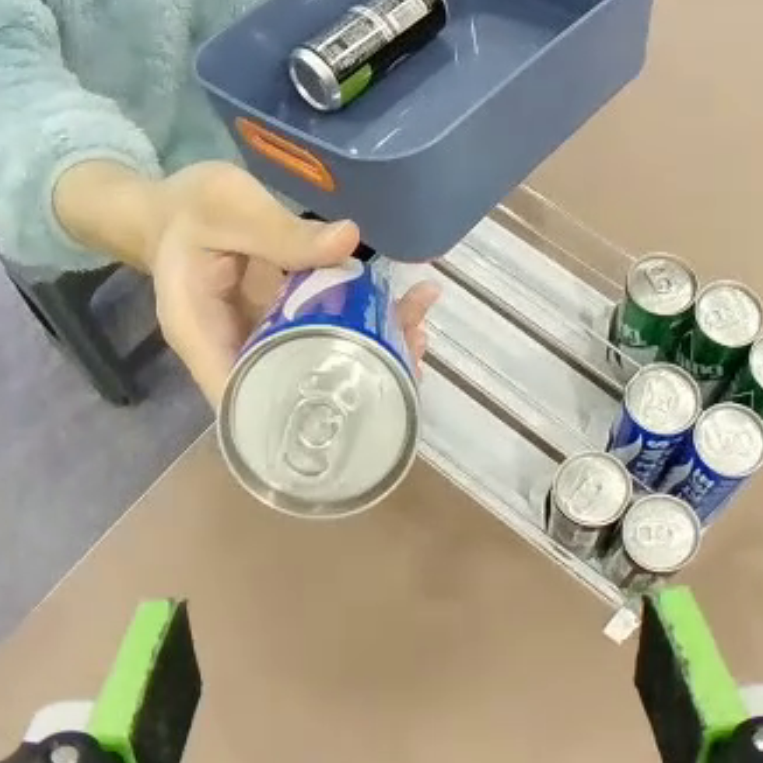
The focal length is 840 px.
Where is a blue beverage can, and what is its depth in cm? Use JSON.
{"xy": [661, 400], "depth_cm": 54.2}
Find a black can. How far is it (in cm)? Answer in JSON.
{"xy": [402, 15], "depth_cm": 55.1}
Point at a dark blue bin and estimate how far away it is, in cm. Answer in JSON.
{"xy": [500, 106], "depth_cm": 45.1}
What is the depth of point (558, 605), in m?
0.626
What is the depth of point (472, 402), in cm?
69.9
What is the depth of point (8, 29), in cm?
45.9
